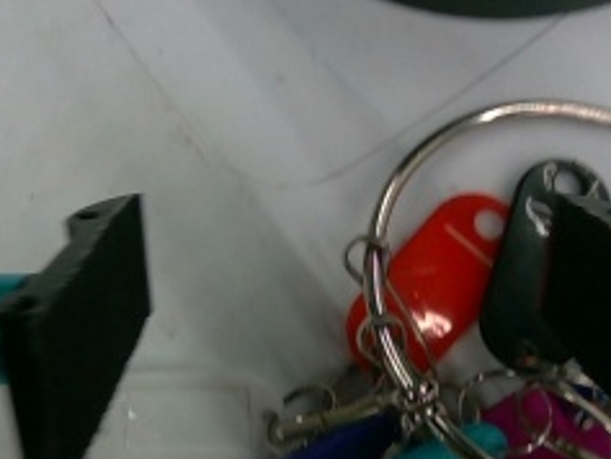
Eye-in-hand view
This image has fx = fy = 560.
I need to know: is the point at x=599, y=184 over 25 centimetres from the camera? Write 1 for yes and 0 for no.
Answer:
0
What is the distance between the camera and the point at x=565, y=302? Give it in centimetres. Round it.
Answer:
9 centimetres
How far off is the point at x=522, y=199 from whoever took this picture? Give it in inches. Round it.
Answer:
5 inches
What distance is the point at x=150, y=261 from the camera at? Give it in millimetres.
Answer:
135 millimetres
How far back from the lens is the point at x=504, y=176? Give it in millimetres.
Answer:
131 millimetres
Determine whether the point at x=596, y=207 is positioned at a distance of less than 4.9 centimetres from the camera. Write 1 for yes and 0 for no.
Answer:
0
